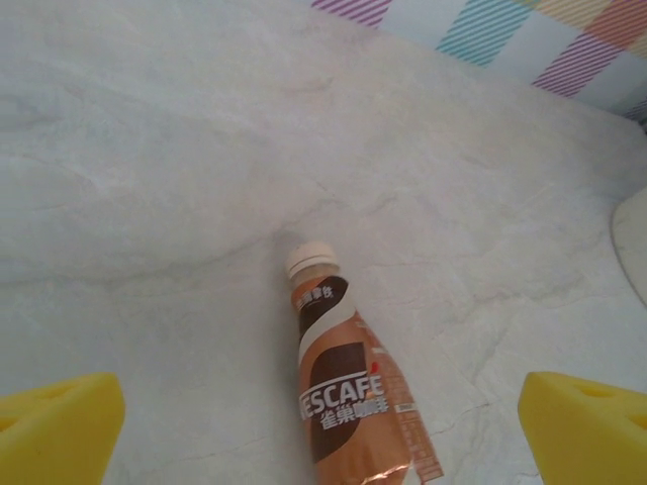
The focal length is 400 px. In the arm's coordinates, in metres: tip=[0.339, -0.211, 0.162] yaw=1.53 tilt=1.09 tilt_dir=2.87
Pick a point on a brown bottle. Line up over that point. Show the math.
Brown bottle: at (367, 434)
Going straight down, the gripper lands at: (209, 454)
Gap right in the image: about 0.061 m
Gap up in the image: about 0.004 m
Image right, in the arm's axes = (cos(yaw), sin(yaw)) = (cos(1.53), sin(1.53)) = (0.041, 0.999)
Image up, in the arm's axes = (-sin(yaw), cos(yaw)) = (-0.999, 0.041)
Move = gap right * image right + gap up * image up = 0.061 * (0.041, 0.999) + 0.004 * (-0.999, 0.041) = (-0.001, 0.061) m
New position = tip + move = (0.339, -0.211) + (-0.001, 0.061) = (0.338, -0.150) m
Distance to move = sqrt((-0.001)^2 + 0.061^2) = 0.061 m
Lined up to begin with (within 0.02 m)? 0.061 >= 0.02, so no
